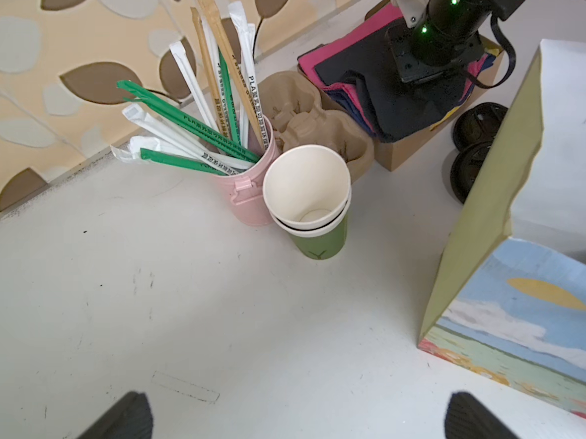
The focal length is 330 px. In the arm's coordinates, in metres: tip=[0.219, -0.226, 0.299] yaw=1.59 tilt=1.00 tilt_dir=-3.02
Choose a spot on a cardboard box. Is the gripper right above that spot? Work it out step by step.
Cardboard box: pixel (406, 153)
Spot straight below the gripper: (342, 424)
Offset right in the image ≈ 0.110 m
Offset up in the image ≈ 0.297 m
Image right, in the arm's axes = (cos(yaw), sin(yaw)) = (cos(1.59), sin(1.59)) = (-0.019, 1.000)
Image up, in the arm's axes = (-sin(yaw), cos(yaw)) = (-1.000, -0.019)
Move = offset right × image right + offset up × image up = 0.110 × (-0.019, 1.000) + 0.297 × (-1.000, -0.019) = (-0.299, 0.104) m
Target = tip + move = (0.219, -0.226) + (-0.299, 0.104) = (-0.080, -0.122) m
Length of the move = √((-0.299)² + 0.104²) = 0.317 m
Lined up (within 0.02 m)? 0.317 ≥ 0.02, so no
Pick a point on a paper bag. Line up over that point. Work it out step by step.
Paper bag: pixel (547, 338)
Spot straight below the gripper: (342, 424)
Offset right in the image ≈ 0.125 m
Offset up in the image ≈ 0.037 m
Image right, in the arm's axes = (cos(yaw), sin(yaw)) = (cos(1.59), sin(1.59)) = (-0.019, 1.000)
Image up, in the arm's axes = (-sin(yaw), cos(yaw)) = (-1.000, -0.019)
Move = offset right × image right + offset up × image up = 0.125 × (-0.019, 1.000) + 0.037 × (-1.000, -0.019) = (-0.039, 0.124) m
Target = tip + move = (0.219, -0.226) + (-0.039, 0.124) = (0.180, -0.102) m
Length of the move = √((-0.039)² + 0.124²) = 0.130 m
Lined up already (within 0.02 m)? 0.130 ≥ 0.02, so no
